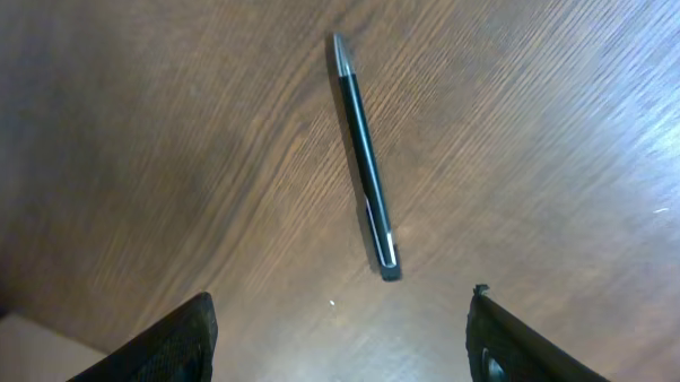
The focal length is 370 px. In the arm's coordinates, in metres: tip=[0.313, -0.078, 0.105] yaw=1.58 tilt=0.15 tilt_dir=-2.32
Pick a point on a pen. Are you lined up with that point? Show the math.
Pen: at (380, 224)
Spot straight below the gripper: (365, 176)
Error right in the picture ≈ 0.009 m
Error up in the picture ≈ -0.028 m
Picture right, in the arm's axes = (cos(yaw), sin(yaw)) = (cos(1.58), sin(1.58)) = (-0.009, 1.000)
Picture up, in the arm's axes = (-sin(yaw), cos(yaw)) = (-1.000, -0.009)
Move = error right × picture right + error up × picture up = 0.009 × (-0.009, 1.000) + (-0.028) × (-1.000, -0.009) = (0.028, 0.009) m
Goal = tip + move = (0.313, -0.078) + (0.028, 0.009) = (0.341, -0.069) m
Distance to move = √(0.028² + 0.009²) = 0.029 m
Lined up (within 0.02 m)? 0.029 ≥ 0.02, so no
